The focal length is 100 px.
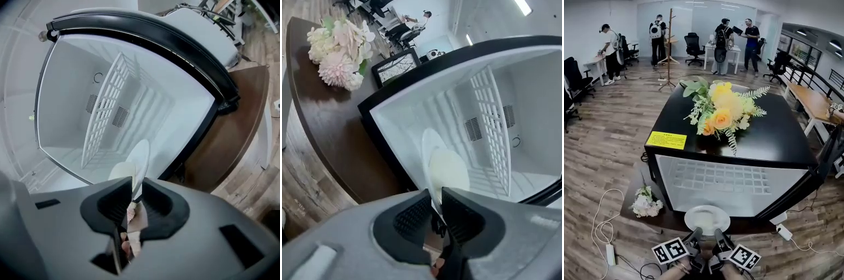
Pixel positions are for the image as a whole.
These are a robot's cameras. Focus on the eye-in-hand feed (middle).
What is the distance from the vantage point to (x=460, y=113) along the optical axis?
13.25 inches

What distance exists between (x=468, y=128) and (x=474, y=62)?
0.269 metres

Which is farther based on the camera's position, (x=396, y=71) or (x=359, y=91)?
(x=396, y=71)

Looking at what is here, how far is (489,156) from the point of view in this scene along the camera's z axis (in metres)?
0.370

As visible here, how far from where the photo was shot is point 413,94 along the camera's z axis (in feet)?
0.596

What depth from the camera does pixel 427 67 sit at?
12.7 centimetres

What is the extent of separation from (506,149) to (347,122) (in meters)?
0.321

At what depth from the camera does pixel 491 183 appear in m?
0.297

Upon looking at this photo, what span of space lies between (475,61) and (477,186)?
381 millimetres

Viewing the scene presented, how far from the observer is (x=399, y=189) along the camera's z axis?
0.764ft

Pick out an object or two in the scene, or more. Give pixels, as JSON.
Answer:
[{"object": "low dark worktop", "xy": [319, 123]}]

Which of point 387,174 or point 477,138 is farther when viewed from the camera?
point 477,138

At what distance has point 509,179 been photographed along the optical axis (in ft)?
0.650

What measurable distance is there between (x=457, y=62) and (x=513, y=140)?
408 millimetres

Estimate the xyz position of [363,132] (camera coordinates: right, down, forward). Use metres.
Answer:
(-0.122, -0.014, 0.200)

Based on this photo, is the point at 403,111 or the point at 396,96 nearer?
the point at 396,96

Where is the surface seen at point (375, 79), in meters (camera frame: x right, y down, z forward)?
(-0.156, -0.196, 0.297)

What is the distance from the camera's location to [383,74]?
11.59 inches
